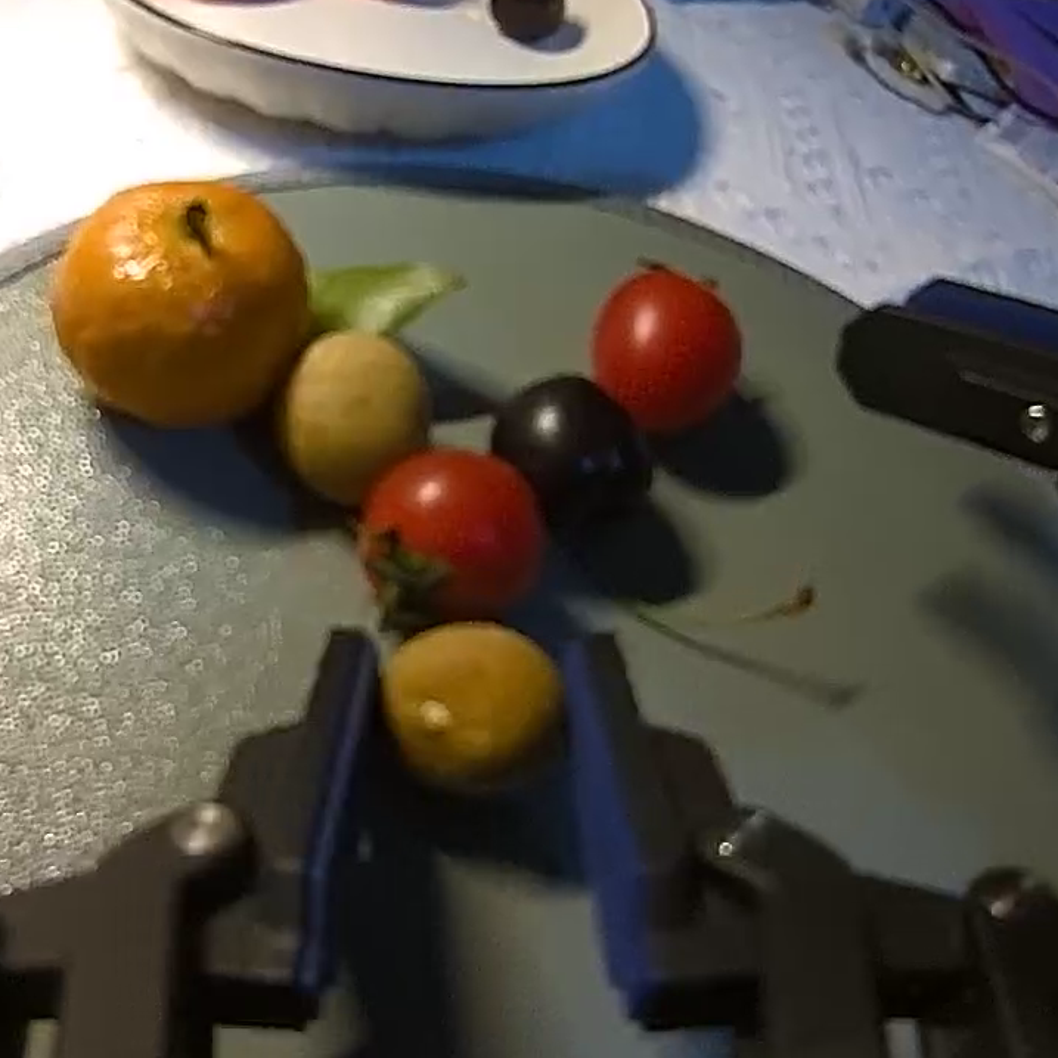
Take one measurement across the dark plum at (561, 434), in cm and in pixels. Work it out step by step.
True size: about 2.6 cm
Edges: (524, 388), (620, 508)
Size in the image = sqrt((620 - 524)^2 + (508 - 388)^2) = 154 px
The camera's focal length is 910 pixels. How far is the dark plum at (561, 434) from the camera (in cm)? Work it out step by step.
Distance from the camera = focal length * true size / size in the image = 910 * 2.6 / 154 = 15.4 cm
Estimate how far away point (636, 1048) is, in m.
0.103
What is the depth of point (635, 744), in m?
0.094
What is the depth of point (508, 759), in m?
0.110
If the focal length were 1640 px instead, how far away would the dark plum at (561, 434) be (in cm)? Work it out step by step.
Distance from the camera = focal length * true size / size in the image = 1640 * 2.6 / 154 = 27.7 cm
